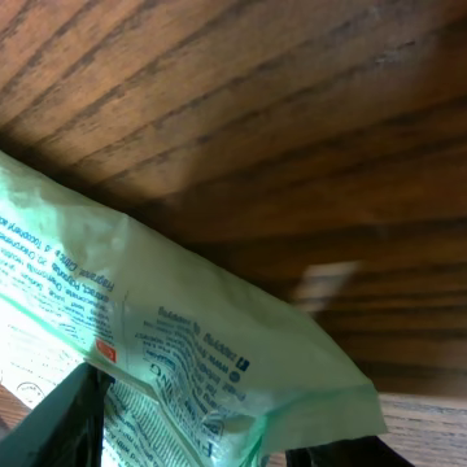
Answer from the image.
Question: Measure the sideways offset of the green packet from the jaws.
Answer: Left: 0.029 m

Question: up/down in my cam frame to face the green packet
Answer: Up

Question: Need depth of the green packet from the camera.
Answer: 0.084 m

